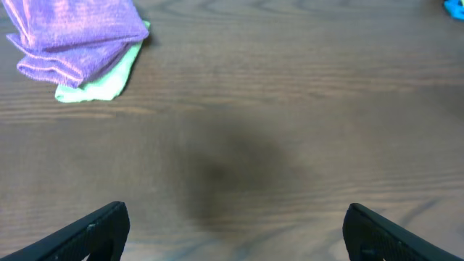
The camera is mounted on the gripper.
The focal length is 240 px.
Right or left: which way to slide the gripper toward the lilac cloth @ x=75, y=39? Left, that's it.
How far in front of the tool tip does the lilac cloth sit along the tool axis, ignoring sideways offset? 26.2 centimeters along the approach axis.
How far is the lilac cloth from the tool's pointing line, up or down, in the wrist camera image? You need 4.5 centimeters up.
